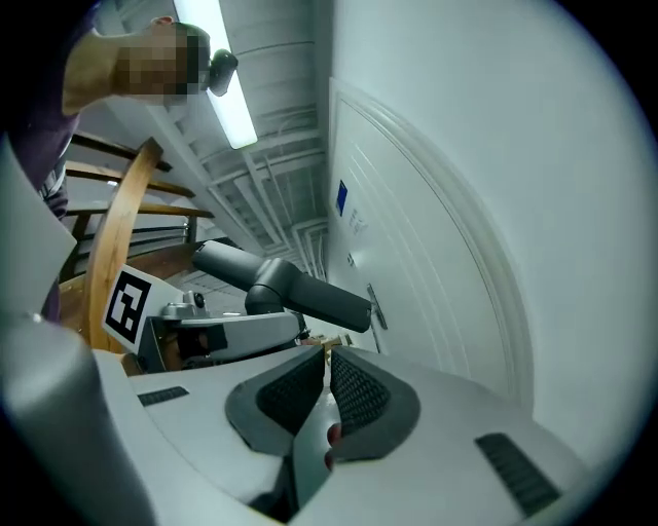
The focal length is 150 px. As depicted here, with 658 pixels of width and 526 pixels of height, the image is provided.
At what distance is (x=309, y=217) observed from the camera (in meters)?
2.201

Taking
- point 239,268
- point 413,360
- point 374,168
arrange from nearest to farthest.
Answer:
point 239,268 < point 374,168 < point 413,360

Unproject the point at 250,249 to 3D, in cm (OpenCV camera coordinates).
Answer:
(-128.3, -27.1, 232.4)

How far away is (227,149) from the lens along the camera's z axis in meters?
1.075

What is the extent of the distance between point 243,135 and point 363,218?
3.345 ft

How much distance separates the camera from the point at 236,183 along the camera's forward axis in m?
1.222

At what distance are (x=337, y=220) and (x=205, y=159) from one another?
4.626ft

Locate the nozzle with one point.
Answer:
(284,284)

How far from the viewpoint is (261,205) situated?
5.379ft

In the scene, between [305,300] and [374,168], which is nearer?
[305,300]

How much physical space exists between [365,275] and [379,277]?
0.764 feet

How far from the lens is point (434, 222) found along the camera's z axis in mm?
430

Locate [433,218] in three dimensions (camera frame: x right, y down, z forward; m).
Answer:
(0.325, -0.151, 0.428)

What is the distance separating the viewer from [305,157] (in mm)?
1268

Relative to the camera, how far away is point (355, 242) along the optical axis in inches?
46.18

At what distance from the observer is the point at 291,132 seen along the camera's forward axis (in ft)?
3.802

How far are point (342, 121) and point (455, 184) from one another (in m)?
0.784

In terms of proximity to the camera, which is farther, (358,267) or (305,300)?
(358,267)
